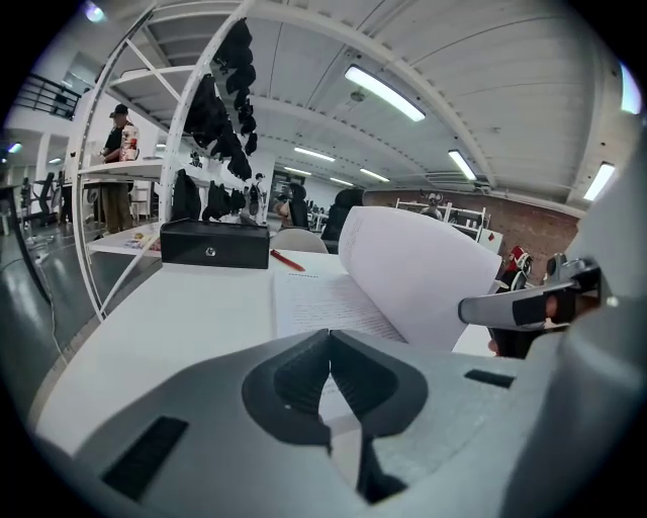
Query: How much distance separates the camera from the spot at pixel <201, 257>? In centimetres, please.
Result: 26.1 cm.
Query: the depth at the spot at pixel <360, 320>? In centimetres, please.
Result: 22.1 cm.
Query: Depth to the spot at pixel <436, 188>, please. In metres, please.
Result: 4.007 m.
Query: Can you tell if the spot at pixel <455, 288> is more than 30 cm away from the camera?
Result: No.
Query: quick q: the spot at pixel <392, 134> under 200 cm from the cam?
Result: No.
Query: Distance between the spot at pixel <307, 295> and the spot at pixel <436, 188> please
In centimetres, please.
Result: 556.0 cm.
